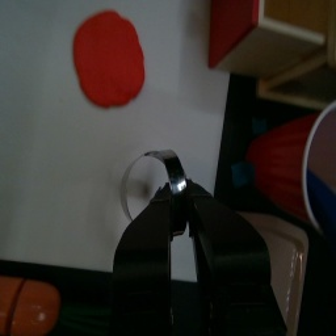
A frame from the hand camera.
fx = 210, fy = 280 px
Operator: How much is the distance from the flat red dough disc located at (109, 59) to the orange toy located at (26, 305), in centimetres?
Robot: My estimate is 19.8 cm.
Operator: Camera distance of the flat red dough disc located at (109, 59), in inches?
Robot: The camera is 8.5 in from the flat red dough disc located at (109, 59).
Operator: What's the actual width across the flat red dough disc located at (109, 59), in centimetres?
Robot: Probably around 6.9 cm.
